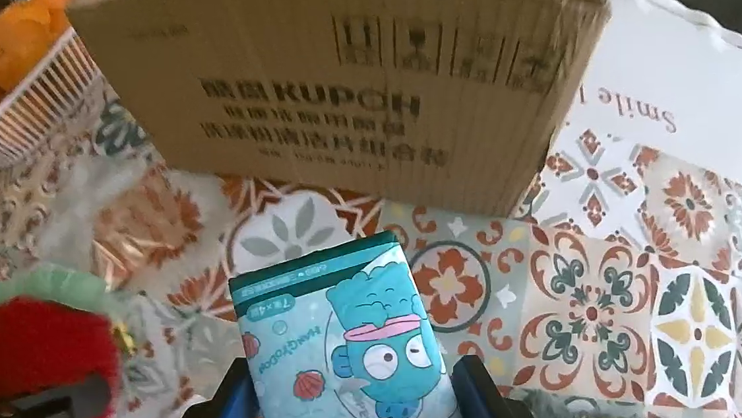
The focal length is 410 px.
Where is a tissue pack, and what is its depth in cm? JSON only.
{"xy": [355, 386], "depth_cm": 9.9}
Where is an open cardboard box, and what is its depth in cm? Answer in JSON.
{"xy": [349, 95], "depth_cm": 16.0}
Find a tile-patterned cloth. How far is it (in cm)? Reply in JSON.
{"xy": [645, 293], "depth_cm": 21.1}
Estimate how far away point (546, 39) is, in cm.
10.8
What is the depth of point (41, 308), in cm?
10.6
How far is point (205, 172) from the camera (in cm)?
25.9
